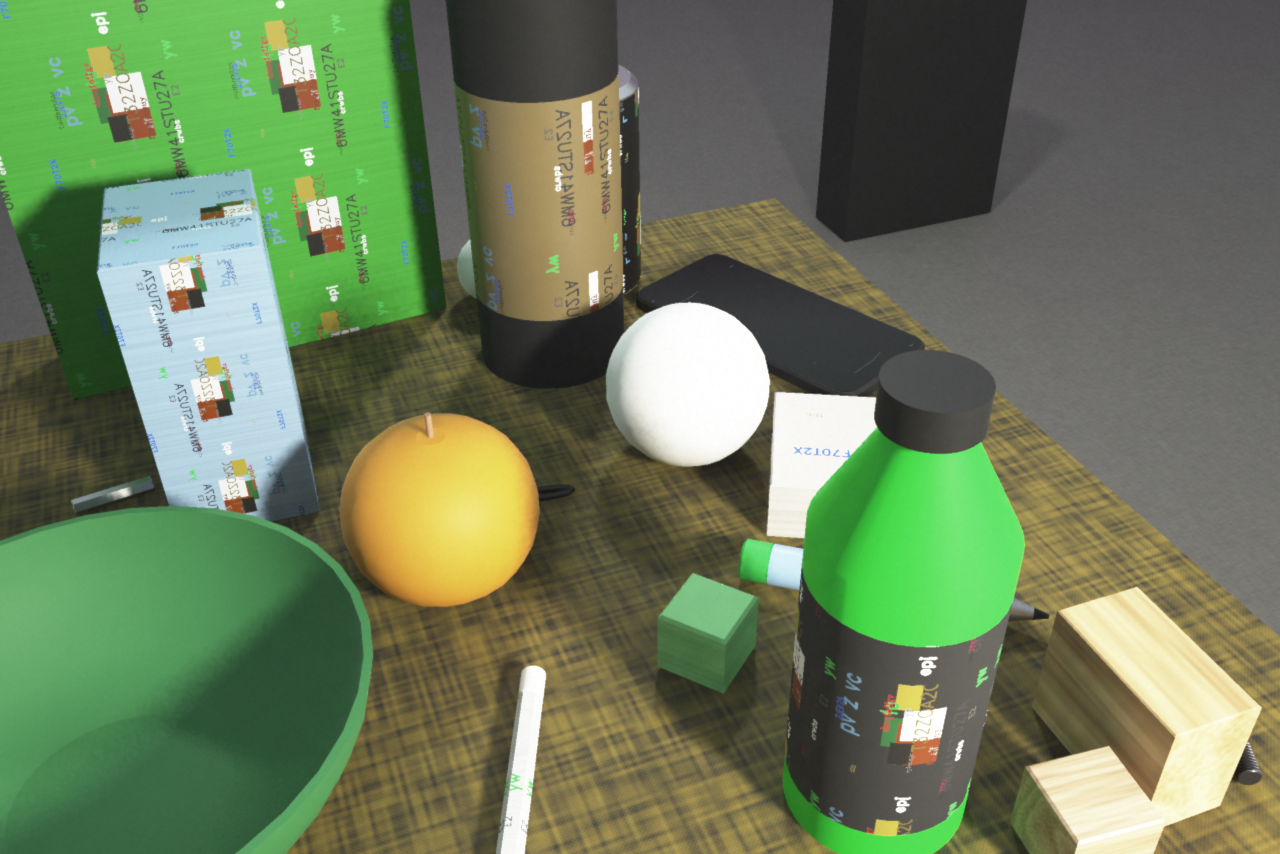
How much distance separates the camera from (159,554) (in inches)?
17.76

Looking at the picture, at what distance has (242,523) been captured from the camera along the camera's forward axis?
44.2 cm

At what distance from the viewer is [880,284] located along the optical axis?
2053 mm

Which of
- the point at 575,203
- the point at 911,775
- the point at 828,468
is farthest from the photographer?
the point at 575,203

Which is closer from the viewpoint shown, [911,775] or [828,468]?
[911,775]

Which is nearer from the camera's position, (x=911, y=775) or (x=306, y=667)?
(x=911, y=775)

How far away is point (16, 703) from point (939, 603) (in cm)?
32.6

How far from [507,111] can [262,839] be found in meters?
0.324

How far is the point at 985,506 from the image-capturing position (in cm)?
32.1

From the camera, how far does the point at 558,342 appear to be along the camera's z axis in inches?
23.48

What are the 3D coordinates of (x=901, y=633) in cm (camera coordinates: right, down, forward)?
(7.1, 5.6, 32.7)

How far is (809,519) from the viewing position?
34.5 centimetres

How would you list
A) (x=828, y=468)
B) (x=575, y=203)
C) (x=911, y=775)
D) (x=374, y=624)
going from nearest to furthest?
1. (x=911, y=775)
2. (x=374, y=624)
3. (x=828, y=468)
4. (x=575, y=203)

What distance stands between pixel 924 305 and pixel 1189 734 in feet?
5.515

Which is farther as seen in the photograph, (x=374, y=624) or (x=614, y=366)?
(x=614, y=366)

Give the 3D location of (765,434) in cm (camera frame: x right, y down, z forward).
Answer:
(6.0, 0.4, 57.8)

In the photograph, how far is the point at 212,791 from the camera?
1.337 feet

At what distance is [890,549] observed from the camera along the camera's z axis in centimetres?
32.0

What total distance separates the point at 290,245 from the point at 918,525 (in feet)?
1.344

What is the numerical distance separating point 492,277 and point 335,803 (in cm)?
26.9

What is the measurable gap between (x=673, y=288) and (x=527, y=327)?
0.386ft

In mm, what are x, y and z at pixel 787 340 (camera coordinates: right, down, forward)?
(77, -45, 632)

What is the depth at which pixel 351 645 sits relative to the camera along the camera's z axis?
1.341 feet
